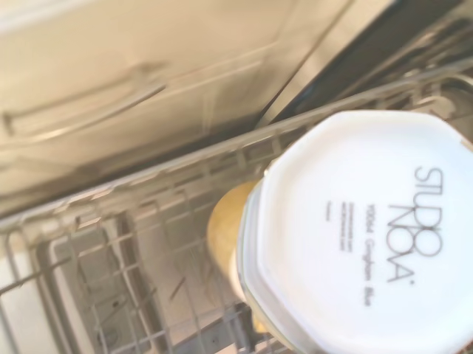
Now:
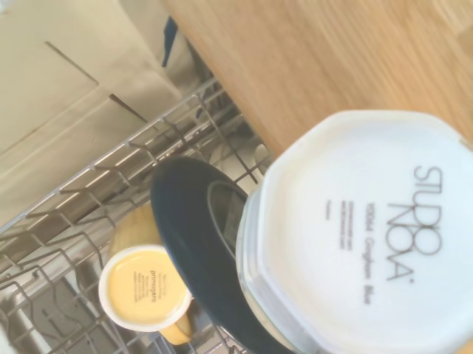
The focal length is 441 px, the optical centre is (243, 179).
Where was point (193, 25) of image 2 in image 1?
out of view
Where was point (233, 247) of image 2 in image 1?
hidden
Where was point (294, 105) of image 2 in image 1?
out of view
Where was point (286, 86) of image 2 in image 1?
out of view
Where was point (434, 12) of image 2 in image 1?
out of view
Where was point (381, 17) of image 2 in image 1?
out of view
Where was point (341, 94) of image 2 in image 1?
out of view
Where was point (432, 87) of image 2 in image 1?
out of view
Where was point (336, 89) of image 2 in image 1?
out of view
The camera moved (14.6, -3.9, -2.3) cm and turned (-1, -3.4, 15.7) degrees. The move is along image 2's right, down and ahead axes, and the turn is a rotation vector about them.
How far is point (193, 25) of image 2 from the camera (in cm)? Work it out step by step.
Match in image 1: out of view, so can't triangulate
Depth by eye ≈ 20.9 cm
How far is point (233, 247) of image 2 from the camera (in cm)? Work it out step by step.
Match in image 1: hidden, so can't triangulate
Depth by eye ≈ 34.2 cm
